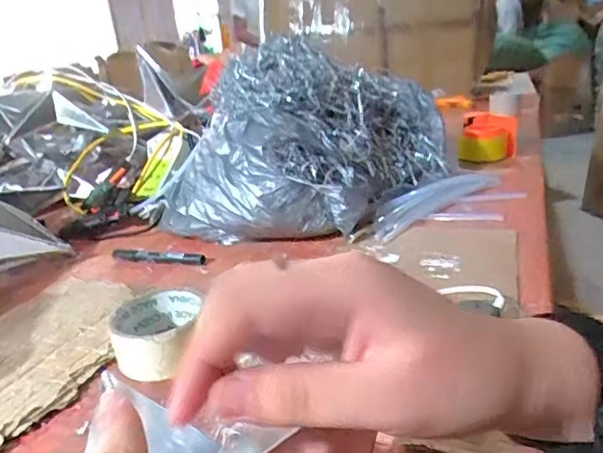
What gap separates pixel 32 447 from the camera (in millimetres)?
358

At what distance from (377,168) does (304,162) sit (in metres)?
0.14

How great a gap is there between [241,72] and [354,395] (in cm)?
62.9

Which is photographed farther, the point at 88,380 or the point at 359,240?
the point at 359,240

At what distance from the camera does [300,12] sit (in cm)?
182.9

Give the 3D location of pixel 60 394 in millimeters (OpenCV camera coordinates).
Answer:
(-193, 134, 401)

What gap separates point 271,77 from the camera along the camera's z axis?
715 mm

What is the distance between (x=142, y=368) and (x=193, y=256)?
0.23 meters

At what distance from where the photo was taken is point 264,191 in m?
0.64

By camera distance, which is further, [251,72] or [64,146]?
[64,146]

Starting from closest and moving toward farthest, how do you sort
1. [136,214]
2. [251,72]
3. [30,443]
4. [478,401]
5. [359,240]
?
[478,401] < [30,443] < [359,240] < [251,72] < [136,214]

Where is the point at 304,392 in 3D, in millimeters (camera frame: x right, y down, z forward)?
(1, 55, 166)

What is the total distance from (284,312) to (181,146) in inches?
29.28

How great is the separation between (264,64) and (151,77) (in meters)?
0.38

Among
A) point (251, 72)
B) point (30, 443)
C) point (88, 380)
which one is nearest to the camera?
point (30, 443)

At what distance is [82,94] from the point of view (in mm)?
1013

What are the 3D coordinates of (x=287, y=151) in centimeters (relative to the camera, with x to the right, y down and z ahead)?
(-1.8, -9.7, 65.0)

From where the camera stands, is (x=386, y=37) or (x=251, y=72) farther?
(x=386, y=37)

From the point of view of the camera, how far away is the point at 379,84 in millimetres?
870

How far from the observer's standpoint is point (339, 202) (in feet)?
2.01

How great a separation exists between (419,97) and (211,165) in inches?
15.32

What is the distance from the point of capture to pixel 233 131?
2.248 ft

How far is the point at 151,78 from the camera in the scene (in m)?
1.01
